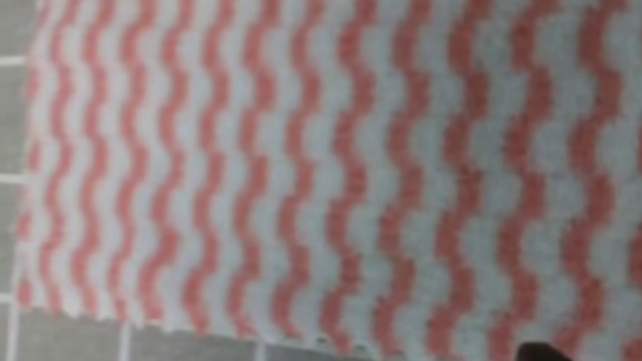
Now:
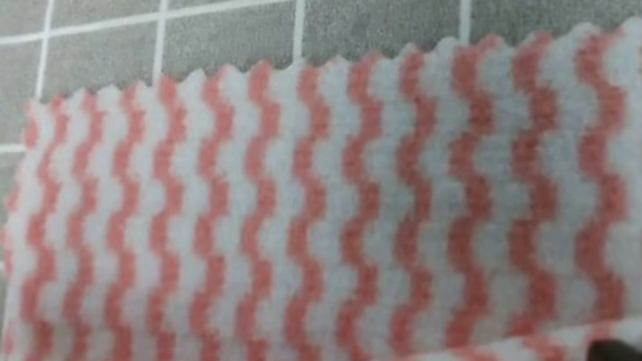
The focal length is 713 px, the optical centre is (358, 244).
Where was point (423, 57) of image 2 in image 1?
out of view
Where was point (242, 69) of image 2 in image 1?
out of view
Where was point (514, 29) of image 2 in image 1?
out of view
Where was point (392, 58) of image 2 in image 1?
out of view
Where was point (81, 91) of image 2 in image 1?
out of view
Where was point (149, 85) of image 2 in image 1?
out of view
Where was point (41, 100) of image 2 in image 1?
out of view
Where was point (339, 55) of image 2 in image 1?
out of view
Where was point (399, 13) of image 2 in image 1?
out of view
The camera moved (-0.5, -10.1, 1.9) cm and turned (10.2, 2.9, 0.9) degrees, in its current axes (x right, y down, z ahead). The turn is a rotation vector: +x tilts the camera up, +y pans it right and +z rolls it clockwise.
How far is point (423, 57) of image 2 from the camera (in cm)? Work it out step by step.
Same point in image 1: out of view, so can't triangulate
Depth: about 18.4 cm
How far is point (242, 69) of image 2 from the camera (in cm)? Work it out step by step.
Same point in image 1: out of view, so can't triangulate
Depth: about 20.7 cm
